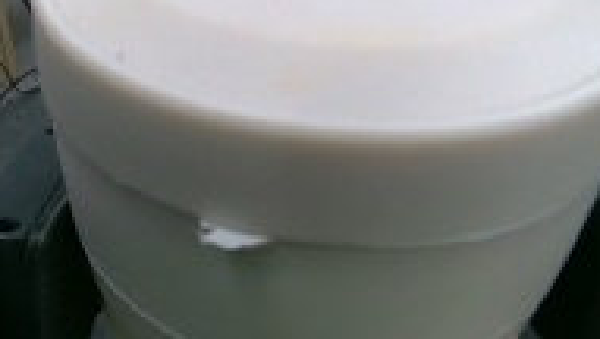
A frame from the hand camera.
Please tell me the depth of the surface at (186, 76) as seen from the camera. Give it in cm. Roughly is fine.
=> 5 cm.
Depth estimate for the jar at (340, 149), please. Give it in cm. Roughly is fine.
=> 5 cm.
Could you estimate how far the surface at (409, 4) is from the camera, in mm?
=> 62 mm.
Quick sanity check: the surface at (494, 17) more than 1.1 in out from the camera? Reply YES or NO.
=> YES.
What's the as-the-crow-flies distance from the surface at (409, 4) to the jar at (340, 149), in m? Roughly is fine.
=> 0.02 m.
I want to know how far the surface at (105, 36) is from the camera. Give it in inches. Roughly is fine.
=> 2 in.
